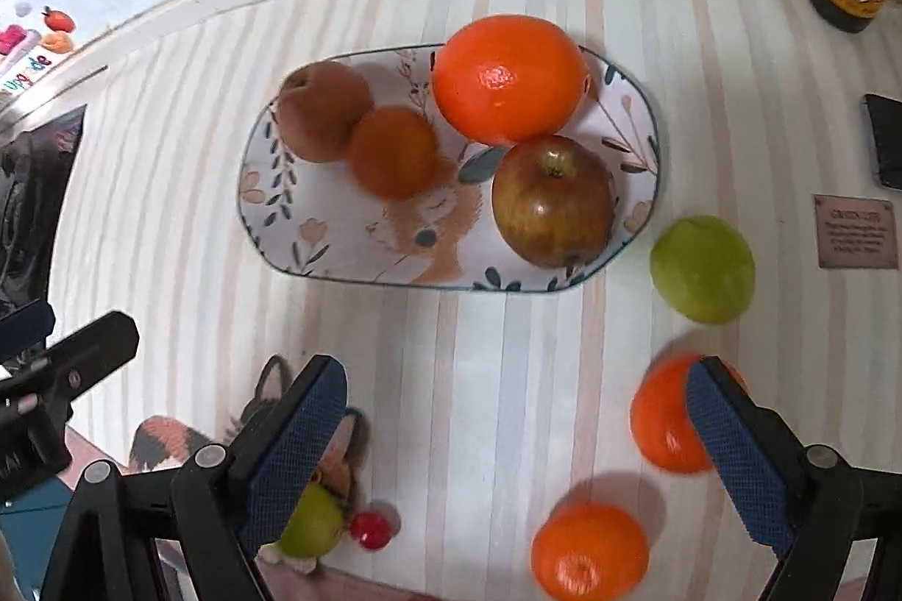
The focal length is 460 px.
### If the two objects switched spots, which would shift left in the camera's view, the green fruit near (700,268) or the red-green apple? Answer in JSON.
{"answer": "the green fruit"}

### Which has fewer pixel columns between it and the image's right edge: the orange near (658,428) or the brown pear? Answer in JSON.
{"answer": "the orange"}

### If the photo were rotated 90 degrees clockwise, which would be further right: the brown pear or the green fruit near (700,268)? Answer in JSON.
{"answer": "the brown pear"}

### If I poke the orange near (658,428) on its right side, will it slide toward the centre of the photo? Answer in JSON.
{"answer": "yes"}

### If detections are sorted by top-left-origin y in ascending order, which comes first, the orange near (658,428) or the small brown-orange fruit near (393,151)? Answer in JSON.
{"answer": "the small brown-orange fruit"}

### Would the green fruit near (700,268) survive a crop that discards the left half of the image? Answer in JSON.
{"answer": "yes"}

